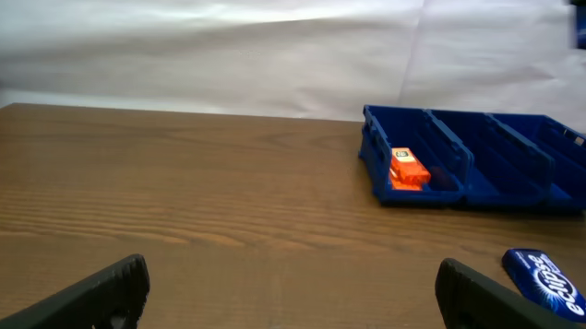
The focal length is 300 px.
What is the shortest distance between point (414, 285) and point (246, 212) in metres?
0.20

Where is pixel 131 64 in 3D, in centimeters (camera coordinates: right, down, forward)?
(-31.0, -19.3, 56.3)

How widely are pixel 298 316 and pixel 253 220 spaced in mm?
128

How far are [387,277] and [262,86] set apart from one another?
1.370 ft

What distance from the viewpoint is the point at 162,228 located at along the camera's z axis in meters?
0.33

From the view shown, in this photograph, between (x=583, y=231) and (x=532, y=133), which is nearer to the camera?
(x=583, y=231)

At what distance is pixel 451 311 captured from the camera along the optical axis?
0.275 feet

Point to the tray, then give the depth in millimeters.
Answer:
[459,165], 370 millimeters

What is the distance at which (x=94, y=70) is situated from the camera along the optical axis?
1.873ft

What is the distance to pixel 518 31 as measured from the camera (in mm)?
530

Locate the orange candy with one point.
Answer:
[408, 170]

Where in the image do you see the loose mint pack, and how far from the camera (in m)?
[542, 279], 0.278 m

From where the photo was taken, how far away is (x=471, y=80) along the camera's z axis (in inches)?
22.65

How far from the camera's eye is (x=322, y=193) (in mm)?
409

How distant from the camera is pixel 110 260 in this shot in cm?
29.2

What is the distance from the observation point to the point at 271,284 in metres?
0.28

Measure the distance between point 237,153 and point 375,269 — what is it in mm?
280

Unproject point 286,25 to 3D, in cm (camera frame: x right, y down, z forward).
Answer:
(-1.2, -24.4, 52.3)

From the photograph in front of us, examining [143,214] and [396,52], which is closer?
[143,214]

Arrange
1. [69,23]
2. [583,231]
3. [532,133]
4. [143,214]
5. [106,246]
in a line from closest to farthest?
1. [106,246]
2. [143,214]
3. [583,231]
4. [532,133]
5. [69,23]
